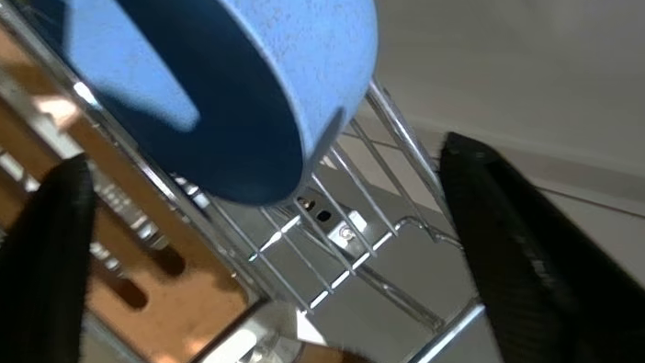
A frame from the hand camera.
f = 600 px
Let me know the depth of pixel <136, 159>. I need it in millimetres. about 182 mm
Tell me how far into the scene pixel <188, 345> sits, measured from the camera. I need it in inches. about 7.8 in
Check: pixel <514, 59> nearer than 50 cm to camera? yep
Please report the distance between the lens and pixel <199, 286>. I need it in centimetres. about 19.8 cm
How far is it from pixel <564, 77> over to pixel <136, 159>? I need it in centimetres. about 23.0 cm
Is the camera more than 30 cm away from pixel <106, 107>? nope
